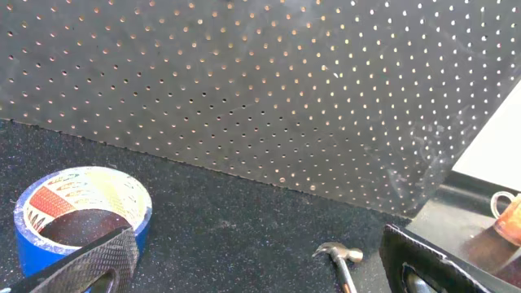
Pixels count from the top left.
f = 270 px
If a detector's box slid from the hammer seen at [340, 253] onto the blue tape roll seen at [41, 251] by mistake, did it slide right or left?
Answer:
Left
Packing a shelf left to right in the order shown in the photo, does the hammer seen at [340, 253] go in after or before the blue tape roll seen at [41, 251]?
Answer:
After
